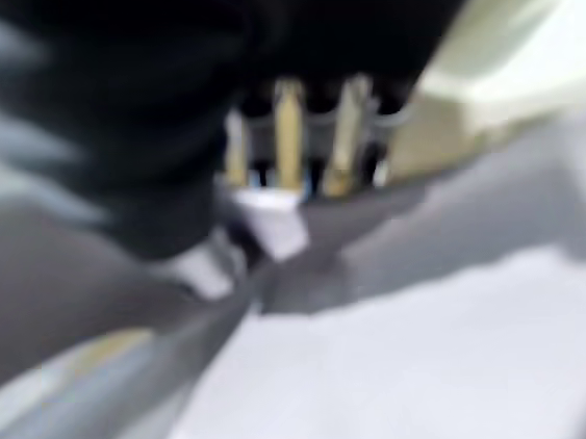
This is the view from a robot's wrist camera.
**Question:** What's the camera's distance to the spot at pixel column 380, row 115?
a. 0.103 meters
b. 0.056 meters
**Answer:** a

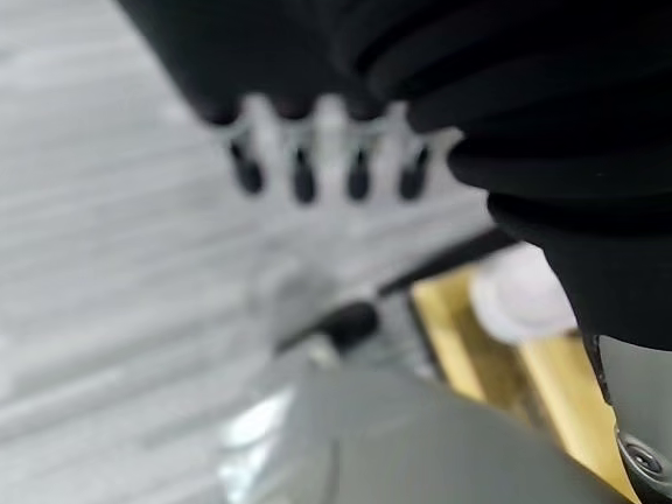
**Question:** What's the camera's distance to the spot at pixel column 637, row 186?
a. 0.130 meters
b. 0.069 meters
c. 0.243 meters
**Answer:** b

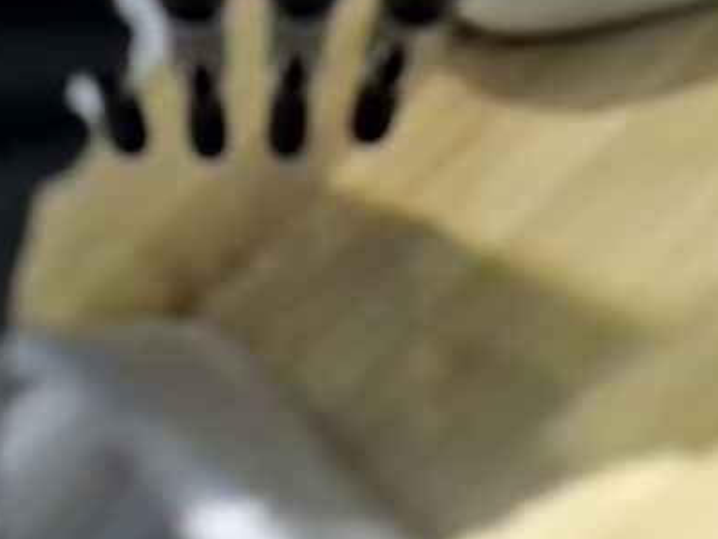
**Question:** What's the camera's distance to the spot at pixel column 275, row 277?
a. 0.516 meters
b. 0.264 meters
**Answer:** b

